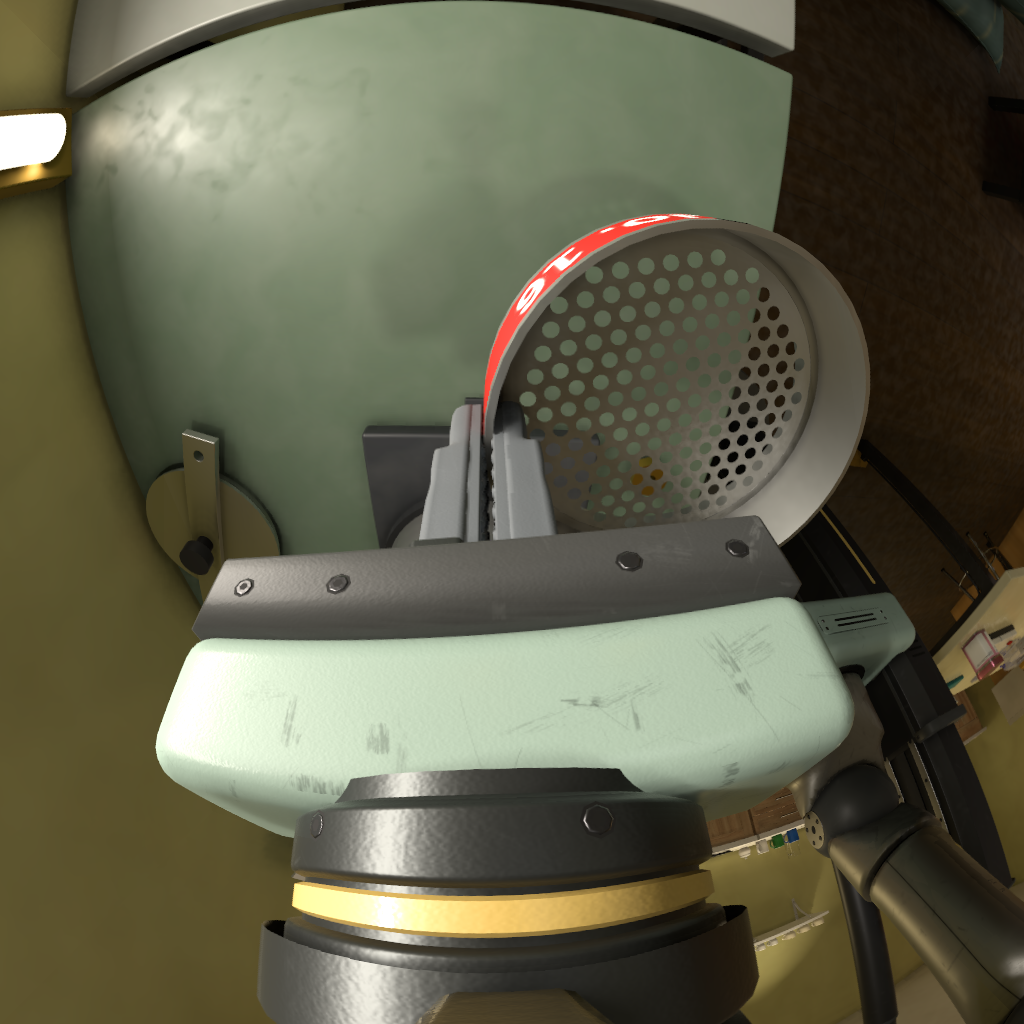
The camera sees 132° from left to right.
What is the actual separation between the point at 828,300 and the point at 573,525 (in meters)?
0.147

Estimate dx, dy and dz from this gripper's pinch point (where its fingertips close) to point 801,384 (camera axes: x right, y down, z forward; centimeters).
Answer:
(13.6, -2.5, 0.1)

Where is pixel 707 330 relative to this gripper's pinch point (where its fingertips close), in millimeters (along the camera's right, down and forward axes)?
(83, -38, -13)

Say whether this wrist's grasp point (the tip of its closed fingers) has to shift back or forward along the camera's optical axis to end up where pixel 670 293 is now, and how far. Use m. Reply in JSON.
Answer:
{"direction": "back", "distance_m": 0.022}

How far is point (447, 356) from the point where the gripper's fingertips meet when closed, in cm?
14.3

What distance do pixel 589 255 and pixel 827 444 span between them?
13.7 cm

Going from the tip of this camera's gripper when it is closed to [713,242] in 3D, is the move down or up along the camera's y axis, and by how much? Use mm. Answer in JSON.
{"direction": "up", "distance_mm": 64}

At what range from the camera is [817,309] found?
0.131 m

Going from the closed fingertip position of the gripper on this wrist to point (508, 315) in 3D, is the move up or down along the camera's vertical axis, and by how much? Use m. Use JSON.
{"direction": "up", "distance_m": 0.034}

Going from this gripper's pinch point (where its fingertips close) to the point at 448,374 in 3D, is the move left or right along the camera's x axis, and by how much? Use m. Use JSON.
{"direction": "left", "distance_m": 0.035}

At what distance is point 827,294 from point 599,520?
0.144 m

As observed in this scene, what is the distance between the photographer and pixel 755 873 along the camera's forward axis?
2.098 metres

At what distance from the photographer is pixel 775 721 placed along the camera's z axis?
0.047 meters

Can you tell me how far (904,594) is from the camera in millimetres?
1827

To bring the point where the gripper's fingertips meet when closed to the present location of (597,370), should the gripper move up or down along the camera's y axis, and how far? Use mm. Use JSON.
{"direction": "up", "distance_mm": 22}

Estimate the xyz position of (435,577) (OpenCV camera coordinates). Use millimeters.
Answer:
(-13, 11, 73)

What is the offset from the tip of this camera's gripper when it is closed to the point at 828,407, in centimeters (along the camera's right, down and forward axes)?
(14.7, -1.5, -0.4)

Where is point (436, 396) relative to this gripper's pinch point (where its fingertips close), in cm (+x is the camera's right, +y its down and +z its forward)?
(-4.4, -4.9, 13.6)

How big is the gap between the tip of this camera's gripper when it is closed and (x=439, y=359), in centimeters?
14.4

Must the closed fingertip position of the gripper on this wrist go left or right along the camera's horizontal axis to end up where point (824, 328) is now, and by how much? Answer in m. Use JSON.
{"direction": "right", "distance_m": 0.133}
